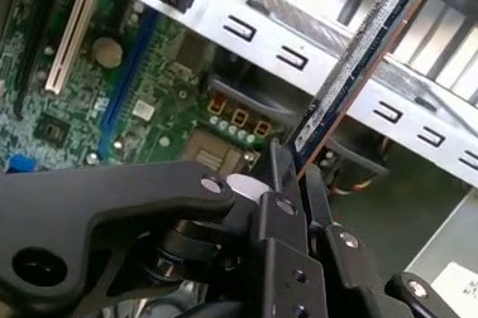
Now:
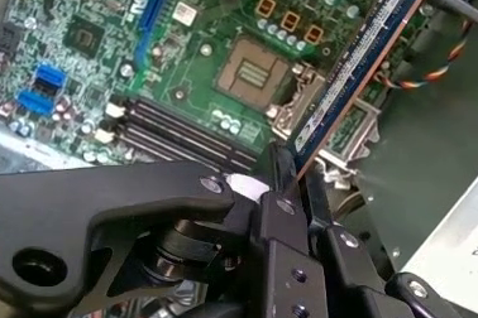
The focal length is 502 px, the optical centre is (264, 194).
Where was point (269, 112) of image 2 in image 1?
hidden
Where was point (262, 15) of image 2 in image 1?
[213, 113]
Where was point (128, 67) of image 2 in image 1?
[93, 156]
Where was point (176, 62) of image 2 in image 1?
[137, 151]
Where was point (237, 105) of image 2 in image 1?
hidden
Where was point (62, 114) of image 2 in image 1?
hidden
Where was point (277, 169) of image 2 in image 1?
on the gripper
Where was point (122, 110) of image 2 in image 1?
hidden
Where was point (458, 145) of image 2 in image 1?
[378, 252]
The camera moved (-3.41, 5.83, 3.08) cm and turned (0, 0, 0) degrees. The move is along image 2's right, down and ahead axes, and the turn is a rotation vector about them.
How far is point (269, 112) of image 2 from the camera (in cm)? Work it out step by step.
Same point in image 1: hidden, so can't triangulate
Depth: about 36.0 cm
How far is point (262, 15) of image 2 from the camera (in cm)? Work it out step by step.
Same point in image 1: (213, 113)
Lens distortion: small
With the camera's turn undone = (213, 113) rotated by (0, 0, 0) degrees = (213, 113)
Parallax in y = 113 - 15 = 98 px
Pixels from centre = 113 - 194 = -81 px
Depth = (focal length * move down - pixels from centre * move ahead) / parallax = (502 * 5.83 - (-81) * 3.08) / 98 = (2926.66 - (-249.48)) / 98 = 3176.14 / 98 = 32.4 cm
